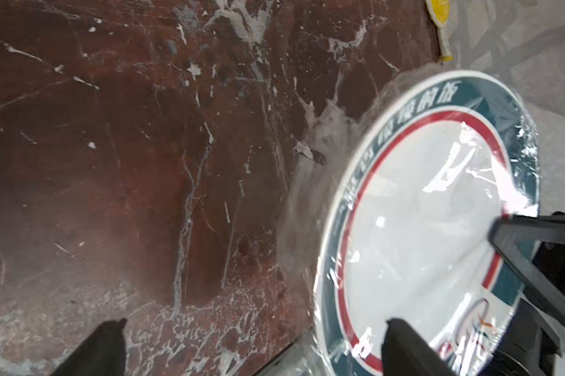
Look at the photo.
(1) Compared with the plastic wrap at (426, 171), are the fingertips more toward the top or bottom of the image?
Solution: bottom
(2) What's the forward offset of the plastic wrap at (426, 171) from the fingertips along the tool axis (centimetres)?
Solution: 10.5 centimetres
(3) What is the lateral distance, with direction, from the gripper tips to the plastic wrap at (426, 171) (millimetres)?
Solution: 97 millimetres right
